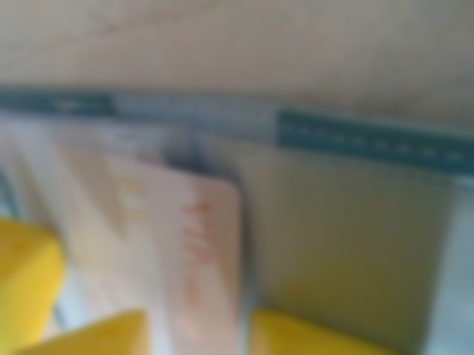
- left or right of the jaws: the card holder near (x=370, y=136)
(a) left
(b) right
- (b)
